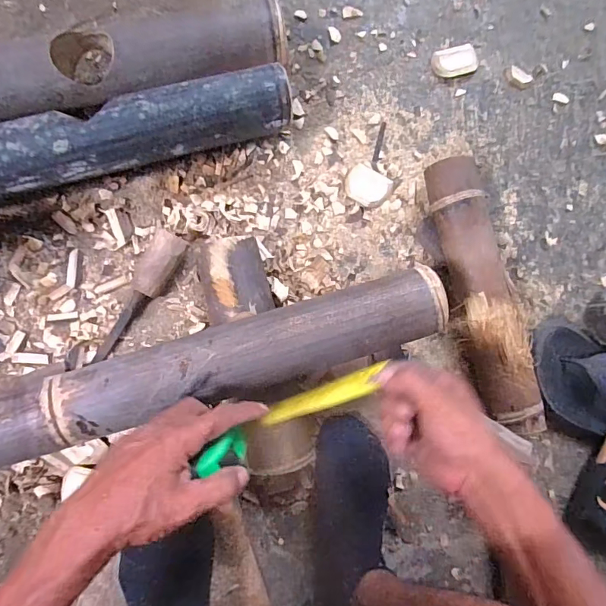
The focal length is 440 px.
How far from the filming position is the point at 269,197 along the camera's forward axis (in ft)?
1.926

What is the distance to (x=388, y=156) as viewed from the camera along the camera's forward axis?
603mm

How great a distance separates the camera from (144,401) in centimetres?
44.3

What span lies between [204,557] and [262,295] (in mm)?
297

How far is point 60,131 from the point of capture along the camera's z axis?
47.5 centimetres

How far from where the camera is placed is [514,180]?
617mm

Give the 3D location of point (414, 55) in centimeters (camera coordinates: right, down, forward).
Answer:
(15.5, -34.3, 61.3)

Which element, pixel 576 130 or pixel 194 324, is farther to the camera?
pixel 576 130

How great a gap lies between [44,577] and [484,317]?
1.605ft

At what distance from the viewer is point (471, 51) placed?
609 millimetres

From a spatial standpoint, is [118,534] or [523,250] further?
[523,250]

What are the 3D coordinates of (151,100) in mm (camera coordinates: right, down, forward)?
(-167, -223, 487)

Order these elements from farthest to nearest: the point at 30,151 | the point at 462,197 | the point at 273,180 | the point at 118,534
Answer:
the point at 273,180
the point at 462,197
the point at 30,151
the point at 118,534

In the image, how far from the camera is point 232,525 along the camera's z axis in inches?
19.73

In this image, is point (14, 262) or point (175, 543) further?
point (14, 262)

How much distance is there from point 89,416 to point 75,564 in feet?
0.570

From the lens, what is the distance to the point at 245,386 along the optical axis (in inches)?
18.15

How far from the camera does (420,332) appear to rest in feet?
1.578

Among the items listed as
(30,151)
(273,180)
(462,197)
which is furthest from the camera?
(273,180)

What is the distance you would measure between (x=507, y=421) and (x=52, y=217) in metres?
0.609

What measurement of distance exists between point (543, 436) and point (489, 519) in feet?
0.959

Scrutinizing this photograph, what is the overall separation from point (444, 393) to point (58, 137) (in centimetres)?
47.4

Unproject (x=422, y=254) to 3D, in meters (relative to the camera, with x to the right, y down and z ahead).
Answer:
(0.162, -0.066, 0.598)
